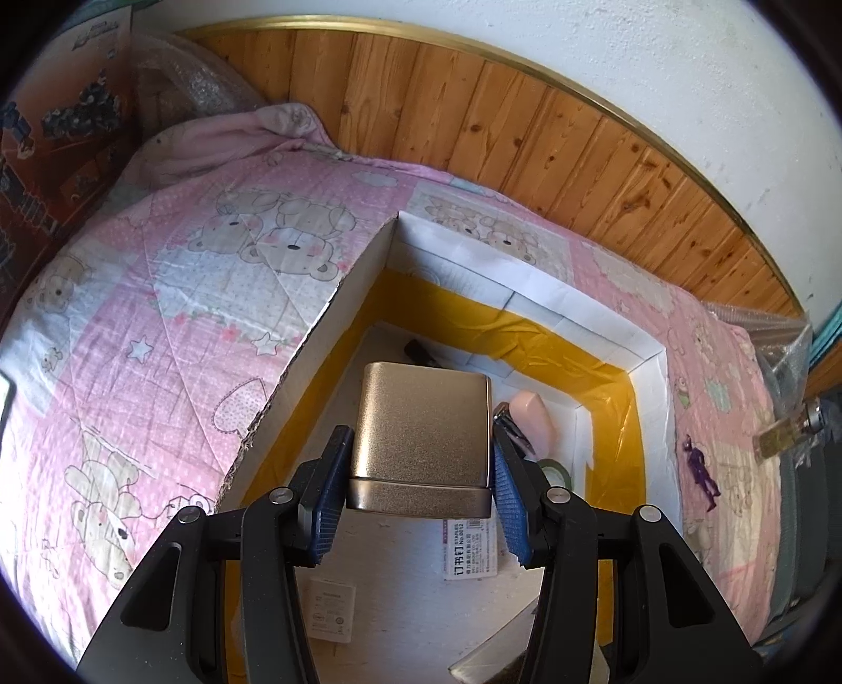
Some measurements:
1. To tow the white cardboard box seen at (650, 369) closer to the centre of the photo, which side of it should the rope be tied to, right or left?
left
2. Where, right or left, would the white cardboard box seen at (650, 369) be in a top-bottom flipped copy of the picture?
right
